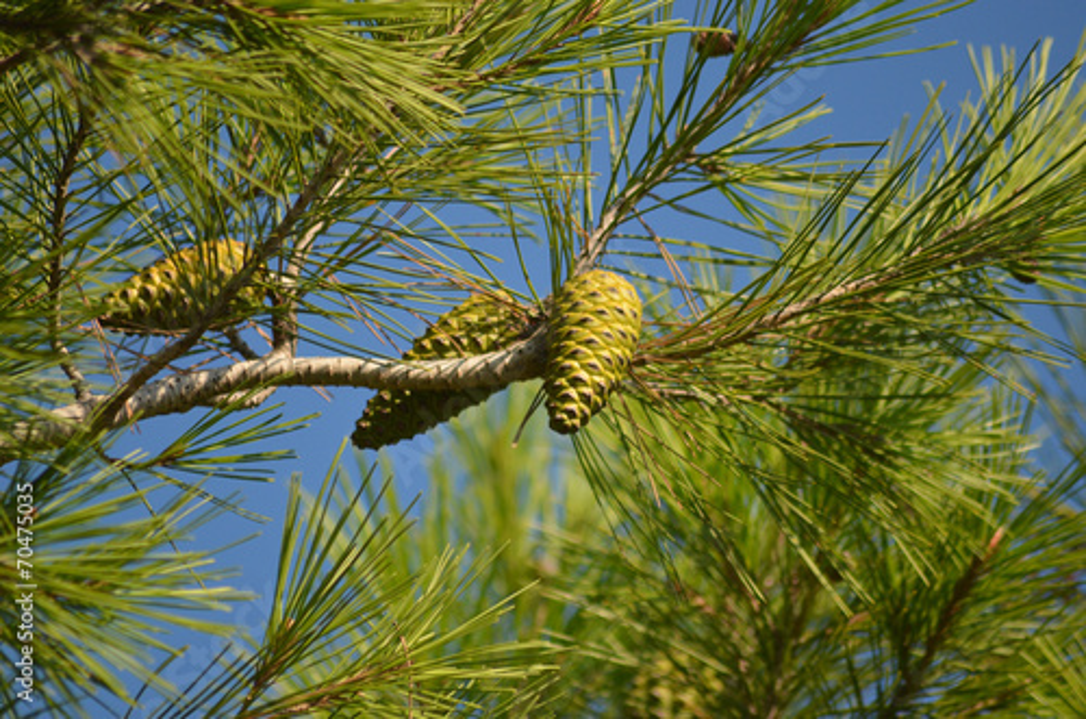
### Can u tell how long the green pine cone at pixel (442,344) is
Spell it out.
eight centimetres

### i need the depth for the green pine cone at pixel (442,344)
Spell it out.
sixty-five centimetres

